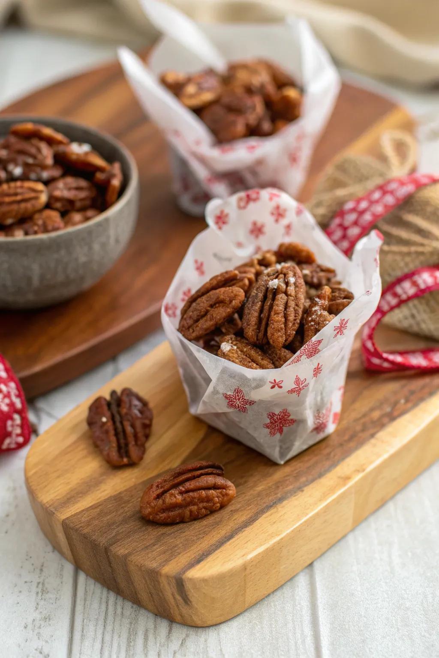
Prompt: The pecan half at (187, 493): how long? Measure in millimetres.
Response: 31 millimetres

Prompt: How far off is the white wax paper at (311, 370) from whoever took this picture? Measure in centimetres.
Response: 40.2 centimetres

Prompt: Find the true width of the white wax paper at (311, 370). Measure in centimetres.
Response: 7.4 centimetres

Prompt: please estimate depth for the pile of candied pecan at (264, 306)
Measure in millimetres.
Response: 413 millimetres

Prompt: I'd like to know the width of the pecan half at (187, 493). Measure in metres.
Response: 0.019 metres

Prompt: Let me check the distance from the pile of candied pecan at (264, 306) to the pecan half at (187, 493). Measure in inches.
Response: 2.7 inches

